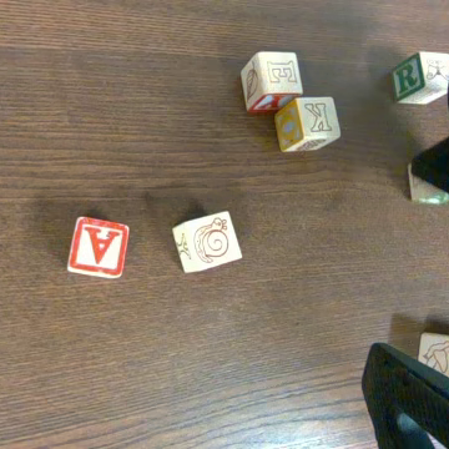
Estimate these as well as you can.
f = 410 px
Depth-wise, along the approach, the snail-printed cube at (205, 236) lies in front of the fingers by 5.7 in.
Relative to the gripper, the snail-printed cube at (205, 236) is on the right.
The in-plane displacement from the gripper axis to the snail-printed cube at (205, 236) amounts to 0.9 in right and 1.6 in down.
